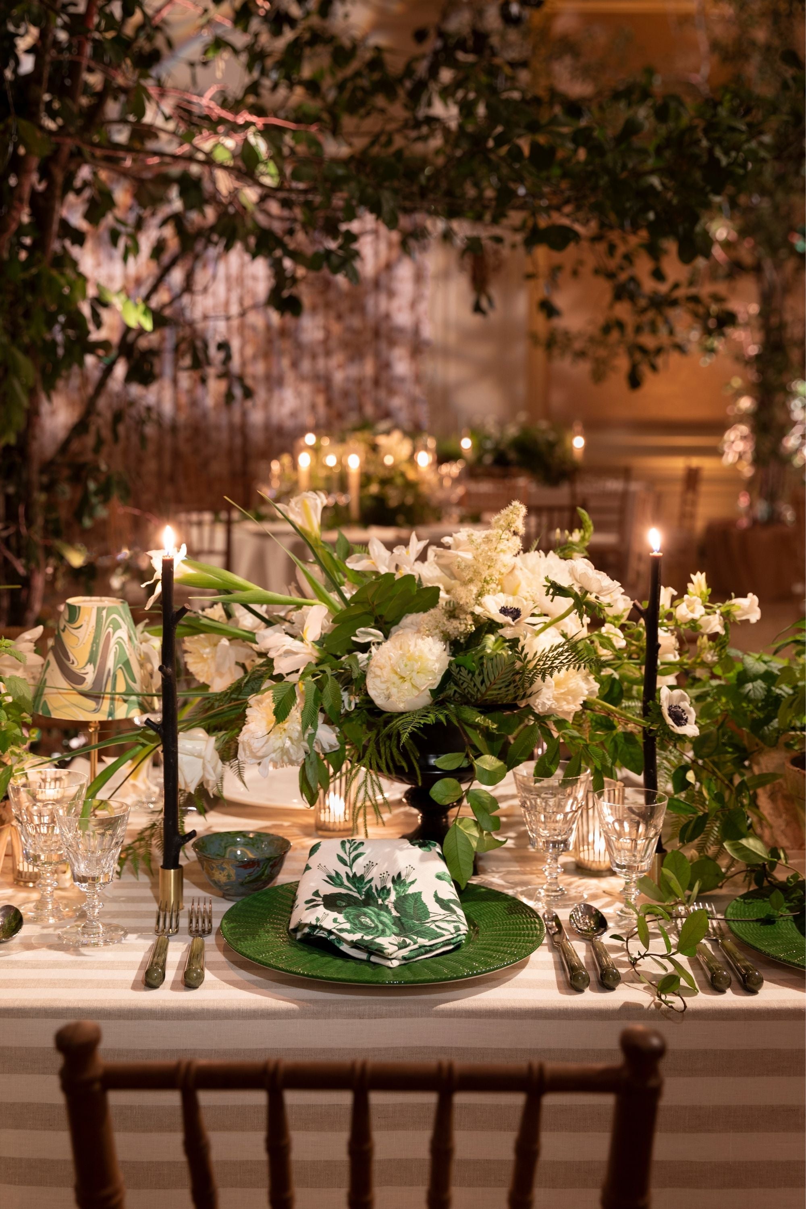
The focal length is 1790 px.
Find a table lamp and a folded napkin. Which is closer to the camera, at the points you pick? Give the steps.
Table lamp: pixel (92, 666), depth: about 207.7 cm
Folded napkin: pixel (379, 900), depth: about 187.2 cm
Compare the depths: 187.2 < 207.7
Closer to the camera: folded napkin
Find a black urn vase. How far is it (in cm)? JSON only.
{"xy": [429, 777], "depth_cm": 200.7}
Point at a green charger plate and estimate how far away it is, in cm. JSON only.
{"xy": [472, 959], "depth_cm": 181.2}
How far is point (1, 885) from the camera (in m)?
2.04
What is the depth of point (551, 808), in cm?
193.2
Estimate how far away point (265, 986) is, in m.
1.78
